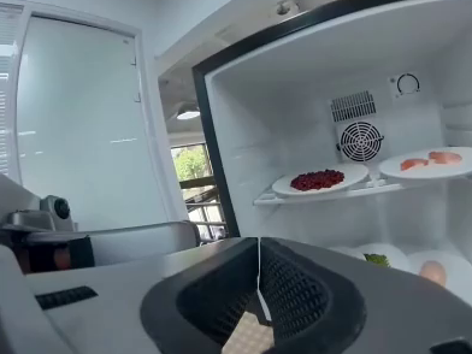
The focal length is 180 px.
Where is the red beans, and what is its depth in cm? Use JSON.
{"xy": [318, 181], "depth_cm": 26.6}
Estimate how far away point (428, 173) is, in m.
0.164
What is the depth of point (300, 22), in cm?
17.5
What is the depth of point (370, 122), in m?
0.333
